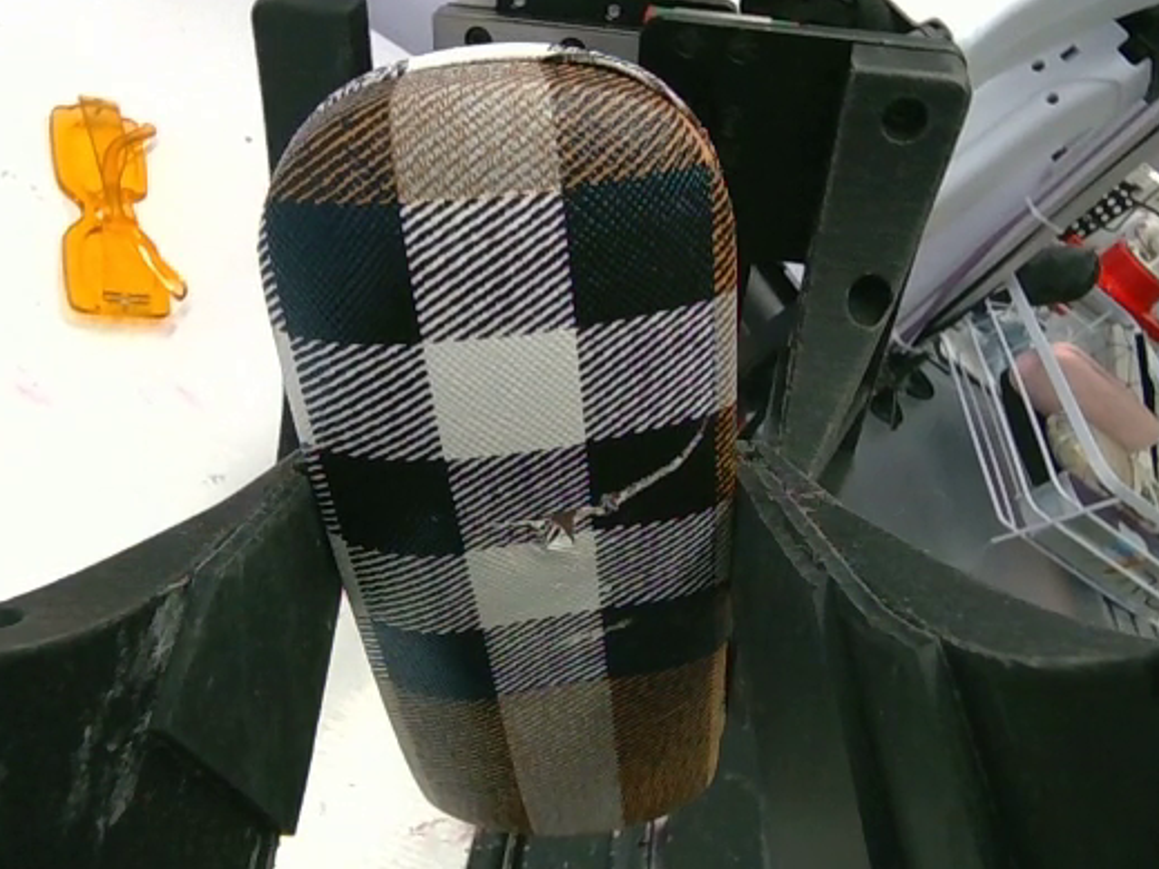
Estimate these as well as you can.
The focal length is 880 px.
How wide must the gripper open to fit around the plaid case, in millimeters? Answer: 58 mm.
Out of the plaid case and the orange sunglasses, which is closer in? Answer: The plaid case.
